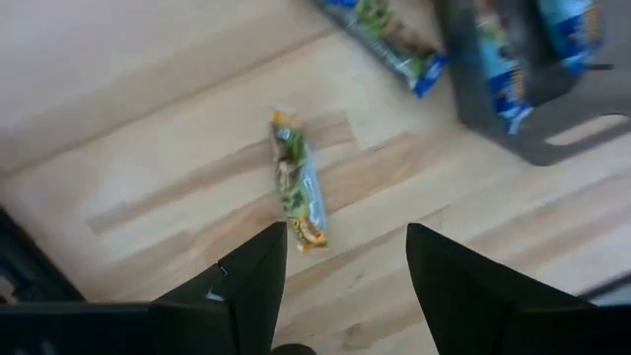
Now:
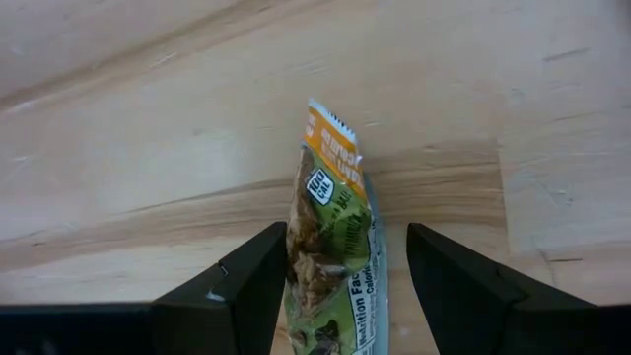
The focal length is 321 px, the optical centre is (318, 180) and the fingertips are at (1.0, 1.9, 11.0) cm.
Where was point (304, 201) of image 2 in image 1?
[279, 141]
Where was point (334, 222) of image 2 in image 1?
[292, 143]
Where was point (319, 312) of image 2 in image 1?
[292, 188]
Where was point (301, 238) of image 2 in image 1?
[280, 156]
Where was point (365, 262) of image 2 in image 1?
[307, 163]
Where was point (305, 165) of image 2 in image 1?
[275, 128]
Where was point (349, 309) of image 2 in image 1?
[304, 185]
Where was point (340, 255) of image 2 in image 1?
[296, 158]
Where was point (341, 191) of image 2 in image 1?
[293, 132]
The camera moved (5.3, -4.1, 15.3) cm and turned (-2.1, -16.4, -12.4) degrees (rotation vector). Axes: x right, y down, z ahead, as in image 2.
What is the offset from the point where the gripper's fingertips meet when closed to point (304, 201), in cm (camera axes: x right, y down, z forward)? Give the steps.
In image 1: (279, 141)
Lens distortion: small
Corrected for the turn = (279, 141) rotated by (2.1, 16.4, 12.4) degrees = (382, 131)
Disparity in x = 382 - 304 = 78 px
Pixels from centre = 382 - 318 = 64 px
Depth = (focal length * move right - pixels from centre * move ahead) / disparity = (321 * 5.3 - 64 * 15.3) / 78 = (1701.3 - 979.2) / 78 = 722.1 / 78 = 9.3 cm
Right of the camera = (x - centre x) * depth / focal length = (304 - 318) * 9.3 / 321 = -0.4 cm
Down from the camera = (y - centre y) * depth / focal length = (201 - 180) * 9.3 / 321 = 0.6 cm
Offset = (right, down, depth) - fingertips = (-0.4, 0.6, 9.3) - (1.0, 1.9, 11.0) = (-1.4, -1.3, -1.7) cm
Would closing now pinch that exact spot? no
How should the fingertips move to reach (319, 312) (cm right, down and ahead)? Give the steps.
In image 1: (292, 188)
Lens distortion: small
Corrected for the turn = (292, 188) rotated by (2.1, 16.4, 12.4) degrees = (384, 181)
Disparity in y = 181 - 312 = -131 px
Pixels from centre = 181 - 180 = 1 px
Depth = (focal length * move down - pixels from centre * move ahead) / disparity = (321 * (-4.1) - 1 * 15.3) / (-131) = (-1316.1 - 15.3) / (-131) = -1331.4 / (-131) = 10.2 cm
Right of the camera = (x - centre x) * depth / focal length = (319 - 318) * 10.2 / 321 = 0.0 cm
Down from the camera = (y - centre y) * depth / focal length = (312 - 180) * 10.2 / 321 = 4.2 cm
Offset = (right, down, depth) - fingertips = (0.0, 4.2, 10.2) - (1.0, 1.9, 11.0) = (-1.0, 2.3, -0.8) cm
Would closing now pinch that exact spot? no
